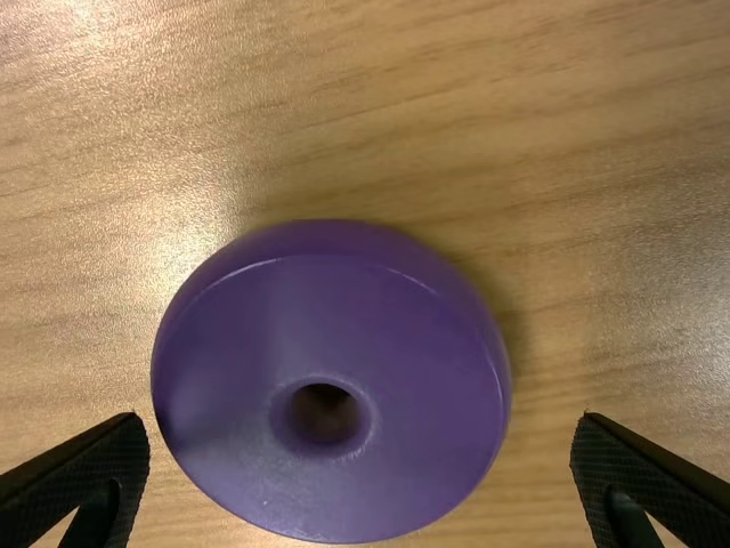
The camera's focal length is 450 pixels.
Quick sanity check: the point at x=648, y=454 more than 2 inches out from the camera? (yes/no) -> Yes
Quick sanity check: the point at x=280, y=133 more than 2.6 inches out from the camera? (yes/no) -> Yes
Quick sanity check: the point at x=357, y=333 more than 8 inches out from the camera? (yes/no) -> No
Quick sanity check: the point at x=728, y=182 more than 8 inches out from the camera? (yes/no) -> No
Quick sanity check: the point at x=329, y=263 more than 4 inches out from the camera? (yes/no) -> No
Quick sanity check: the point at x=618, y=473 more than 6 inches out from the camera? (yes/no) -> No
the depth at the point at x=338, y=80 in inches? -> 3.4 inches
